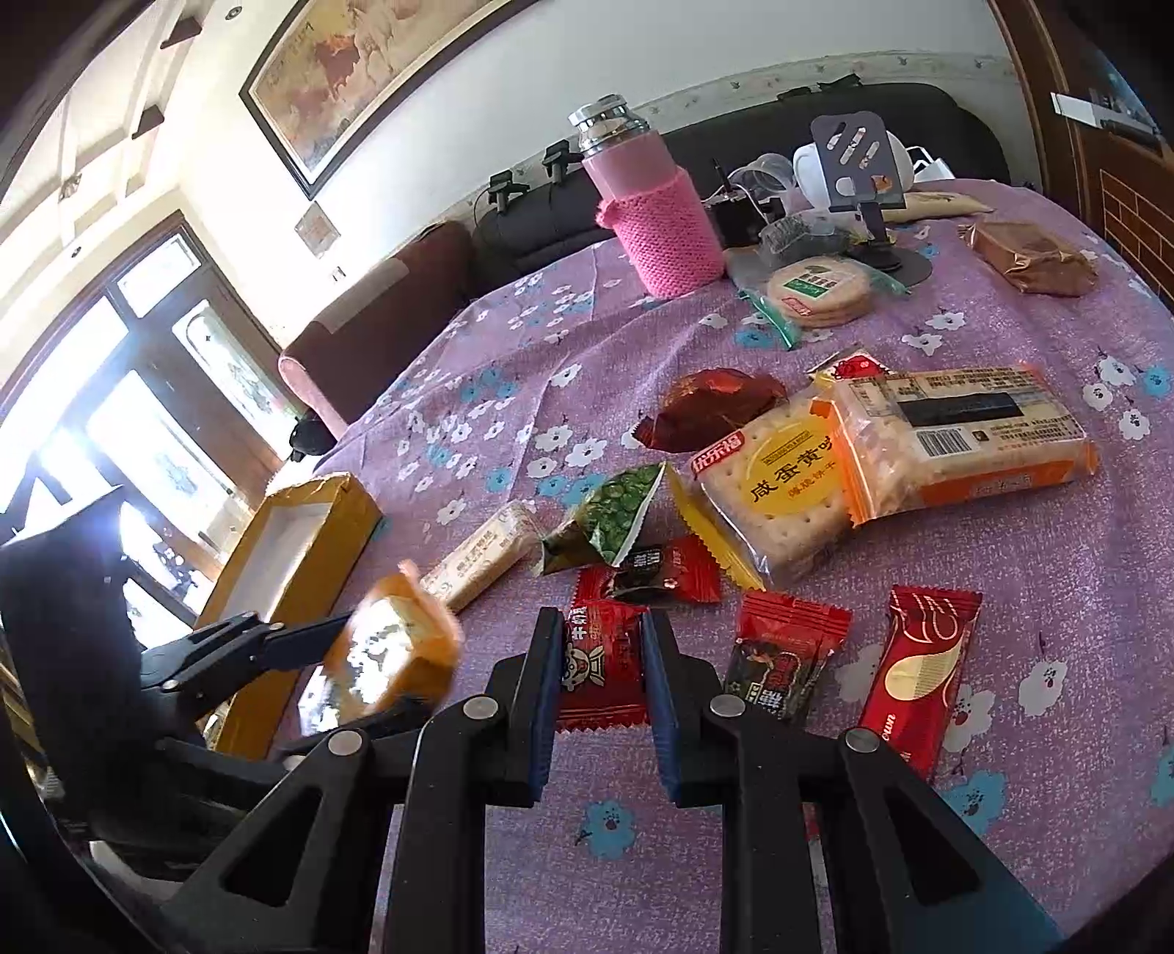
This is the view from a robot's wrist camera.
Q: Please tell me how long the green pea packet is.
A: 6.3 cm.
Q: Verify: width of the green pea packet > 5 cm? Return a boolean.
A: False
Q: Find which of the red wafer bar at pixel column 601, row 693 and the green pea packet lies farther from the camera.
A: The green pea packet.
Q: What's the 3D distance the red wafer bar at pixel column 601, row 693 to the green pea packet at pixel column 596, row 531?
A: 8.3 cm.
